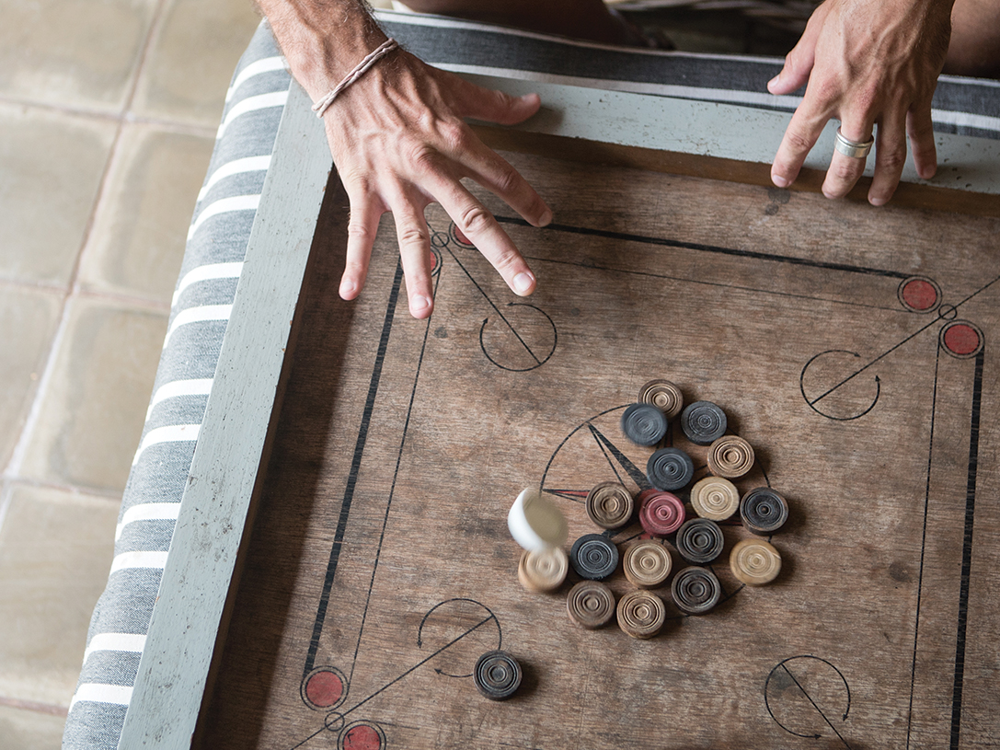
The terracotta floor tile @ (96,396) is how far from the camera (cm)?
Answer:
Looks like 116.8 centimetres.
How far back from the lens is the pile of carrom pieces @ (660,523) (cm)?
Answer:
Close to 75.6 centimetres.
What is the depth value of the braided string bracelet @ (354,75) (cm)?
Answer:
Roughly 82.2 centimetres from the viewpoint.
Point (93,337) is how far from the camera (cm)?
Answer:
The camera is 118.6 centimetres from point (93,337).
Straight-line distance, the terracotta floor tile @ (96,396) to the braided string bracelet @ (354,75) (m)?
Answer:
Close to 0.520 metres.
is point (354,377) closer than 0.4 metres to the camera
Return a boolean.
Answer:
False
